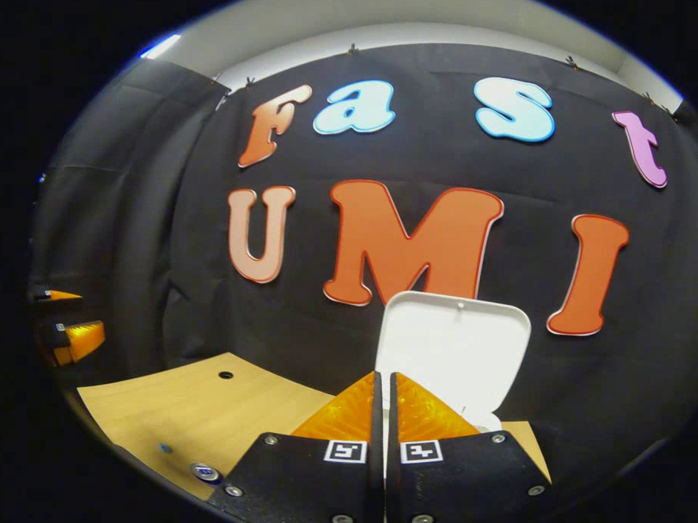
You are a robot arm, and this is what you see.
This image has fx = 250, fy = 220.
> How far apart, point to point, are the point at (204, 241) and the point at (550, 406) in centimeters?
116.3 centimetres.
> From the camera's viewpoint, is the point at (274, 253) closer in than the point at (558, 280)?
No.
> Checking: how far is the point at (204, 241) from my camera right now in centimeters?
74.3 centimetres.
